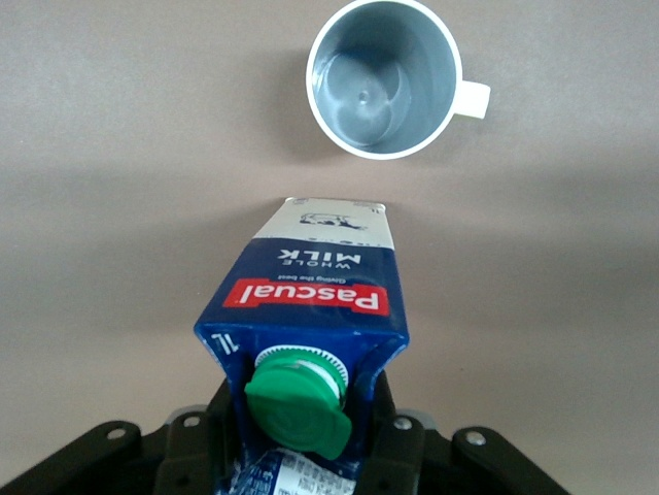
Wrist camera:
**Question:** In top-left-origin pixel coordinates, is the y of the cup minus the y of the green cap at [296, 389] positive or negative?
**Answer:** negative

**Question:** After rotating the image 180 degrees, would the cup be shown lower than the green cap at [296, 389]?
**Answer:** yes

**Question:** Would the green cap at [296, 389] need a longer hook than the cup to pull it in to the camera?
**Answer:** no

